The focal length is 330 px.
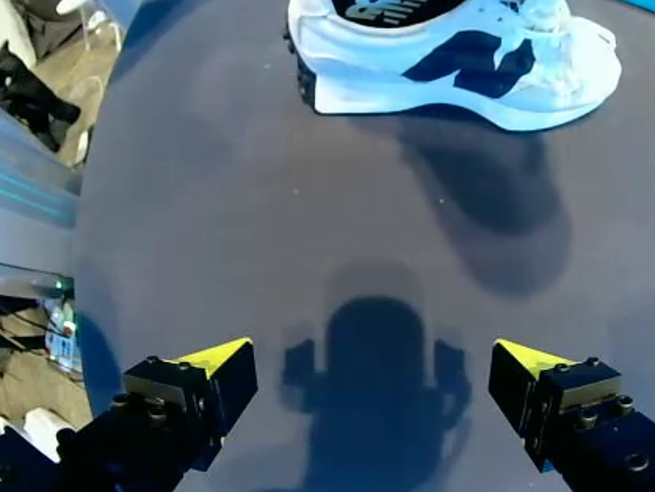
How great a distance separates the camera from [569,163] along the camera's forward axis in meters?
0.217

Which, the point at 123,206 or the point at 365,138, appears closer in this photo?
the point at 365,138

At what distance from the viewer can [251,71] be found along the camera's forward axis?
275mm

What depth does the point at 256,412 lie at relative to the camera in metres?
0.228

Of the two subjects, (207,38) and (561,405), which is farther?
(207,38)

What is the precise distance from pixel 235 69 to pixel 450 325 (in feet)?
0.962

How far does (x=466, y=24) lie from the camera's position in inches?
6.07

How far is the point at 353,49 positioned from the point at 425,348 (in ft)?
0.690

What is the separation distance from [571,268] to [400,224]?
0.143m

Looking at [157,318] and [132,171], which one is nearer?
[157,318]

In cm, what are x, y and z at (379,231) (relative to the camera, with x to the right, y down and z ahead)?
(3.8, -1.1, 23.5)

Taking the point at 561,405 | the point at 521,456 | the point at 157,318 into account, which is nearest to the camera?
the point at 561,405

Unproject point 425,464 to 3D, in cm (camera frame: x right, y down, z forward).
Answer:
(6.7, 16.8, 20.3)

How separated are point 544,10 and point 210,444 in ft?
0.876

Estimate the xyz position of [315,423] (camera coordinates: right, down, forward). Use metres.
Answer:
(-0.013, 0.132, 0.221)

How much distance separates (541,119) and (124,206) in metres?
0.379

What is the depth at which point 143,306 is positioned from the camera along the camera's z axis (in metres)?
0.256

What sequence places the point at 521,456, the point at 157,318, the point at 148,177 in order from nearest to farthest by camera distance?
the point at 521,456, the point at 157,318, the point at 148,177

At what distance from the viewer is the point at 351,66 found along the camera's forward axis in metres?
0.202

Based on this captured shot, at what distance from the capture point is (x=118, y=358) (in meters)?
0.253

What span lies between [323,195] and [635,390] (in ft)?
1.085

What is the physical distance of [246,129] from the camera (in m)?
0.264

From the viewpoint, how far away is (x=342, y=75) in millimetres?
214
